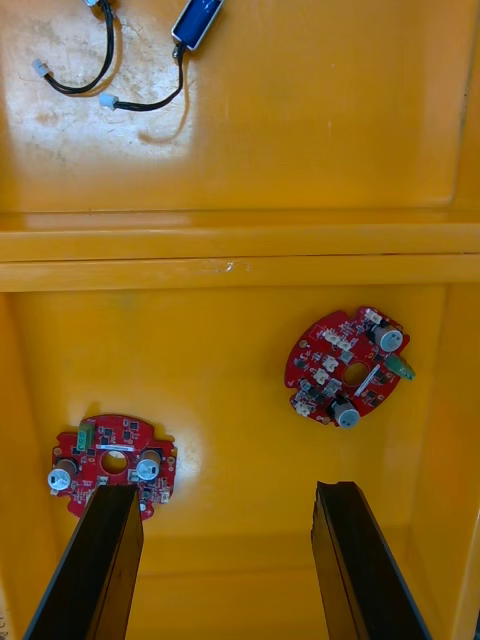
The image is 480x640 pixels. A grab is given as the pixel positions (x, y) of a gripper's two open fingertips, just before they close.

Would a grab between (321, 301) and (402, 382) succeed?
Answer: Yes

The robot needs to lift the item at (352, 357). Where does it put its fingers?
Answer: [[317, 304], [404, 381]]

